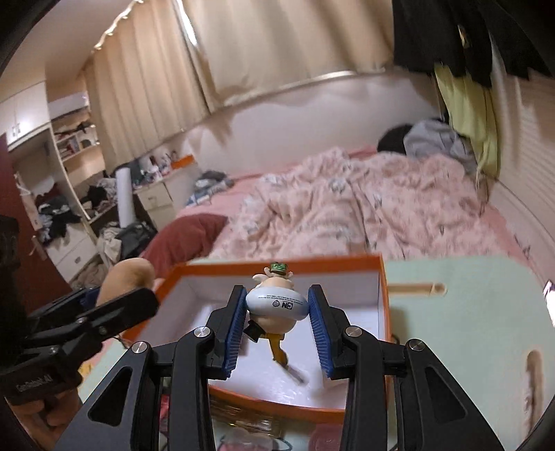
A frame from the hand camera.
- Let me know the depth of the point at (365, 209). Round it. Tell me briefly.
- Around 64 centimeters.
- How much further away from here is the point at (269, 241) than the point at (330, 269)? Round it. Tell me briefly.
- 59 centimeters, approximately.
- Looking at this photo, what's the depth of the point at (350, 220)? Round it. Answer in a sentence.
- It's about 56 centimeters away.
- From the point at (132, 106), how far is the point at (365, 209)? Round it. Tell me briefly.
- Around 203 centimeters, point to point.
